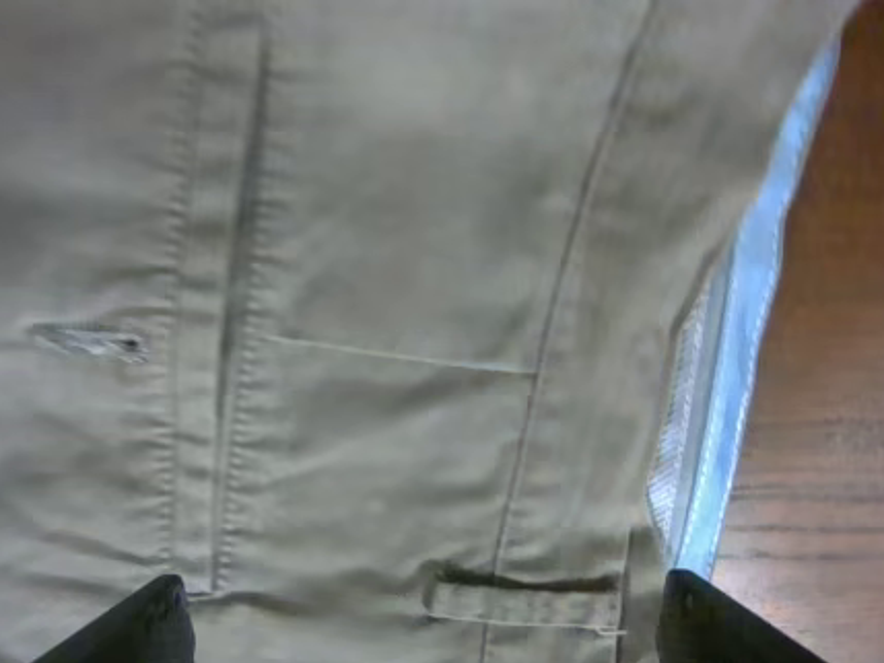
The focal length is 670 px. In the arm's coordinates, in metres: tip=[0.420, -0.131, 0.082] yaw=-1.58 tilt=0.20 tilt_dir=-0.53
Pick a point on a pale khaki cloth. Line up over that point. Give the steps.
Pale khaki cloth: pixel (238, 264)
Going straight down, the gripper lands at: (394, 396)
Offset right in the image ≈ -0.040 m
Offset up in the image ≈ 0.037 m
Image right, in the arm's axes = (cos(yaw), sin(yaw)) = (cos(-1.58), sin(-1.58)) = (-0.009, -1.000)
Image up, in the arm's axes = (-sin(yaw), cos(yaw)) = (1.000, -0.009)
Move = offset right × image right + offset up × image up = -0.040 × (-0.009, -1.000) + 0.037 × (1.000, -0.009) = (0.037, 0.040) m
Target = tip + move = (0.420, -0.131) + (0.037, 0.040) = (0.457, -0.091) m
Distance to move = √(0.037² + 0.040²) = 0.054 m
Lined up before moving (within 0.02 m)? 0.054 ≥ 0.02, so no
